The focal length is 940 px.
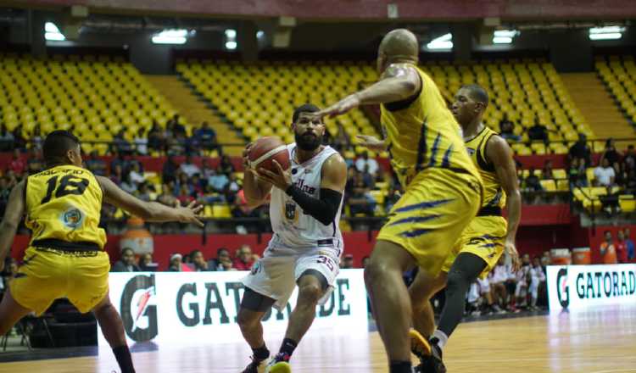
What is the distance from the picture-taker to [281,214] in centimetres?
710

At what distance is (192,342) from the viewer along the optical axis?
13.3 m

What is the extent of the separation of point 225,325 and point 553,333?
5126 mm

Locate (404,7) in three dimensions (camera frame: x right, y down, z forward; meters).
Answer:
(2.72, -5.62, 29.44)

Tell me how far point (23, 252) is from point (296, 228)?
499 inches

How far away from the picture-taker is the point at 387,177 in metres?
24.6

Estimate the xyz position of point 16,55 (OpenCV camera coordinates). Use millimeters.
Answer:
(-9208, -4002, 28719)

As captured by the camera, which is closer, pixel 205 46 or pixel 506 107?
pixel 506 107

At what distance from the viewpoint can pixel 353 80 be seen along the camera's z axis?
103 ft

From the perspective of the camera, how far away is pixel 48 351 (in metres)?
12.9

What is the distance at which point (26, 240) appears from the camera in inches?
724

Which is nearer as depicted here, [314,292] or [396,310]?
[396,310]

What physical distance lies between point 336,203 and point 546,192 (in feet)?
62.9

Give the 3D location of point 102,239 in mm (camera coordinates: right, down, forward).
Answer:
(-1428, 351, 6223)

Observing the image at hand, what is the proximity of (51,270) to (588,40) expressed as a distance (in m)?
32.9

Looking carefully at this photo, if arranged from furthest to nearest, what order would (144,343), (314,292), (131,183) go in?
1. (131,183)
2. (144,343)
3. (314,292)

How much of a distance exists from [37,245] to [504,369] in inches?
144

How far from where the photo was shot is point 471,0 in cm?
3008

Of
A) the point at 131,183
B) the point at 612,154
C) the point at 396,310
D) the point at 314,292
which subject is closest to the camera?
the point at 396,310

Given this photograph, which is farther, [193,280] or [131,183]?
[131,183]

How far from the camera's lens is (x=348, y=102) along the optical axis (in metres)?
4.84

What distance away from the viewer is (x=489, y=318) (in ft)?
58.8

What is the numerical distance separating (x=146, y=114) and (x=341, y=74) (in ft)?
26.4
